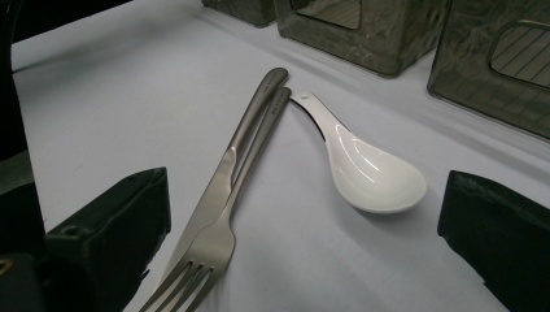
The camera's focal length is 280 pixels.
- Euclidean distance the fork at (213, 250) to the spot at pixel (367, 43) (cm): 19.0
- greater camera distance (the white spoon at (372, 172), the spot at pixel (305, 109)): spot at pixel (305, 109)
- depth reading for the spot at pixel (193, 66) (cm): 29.8
- Euclidean distance the white spoon at (372, 172) to the knife at (223, 172) (cm): 9.4
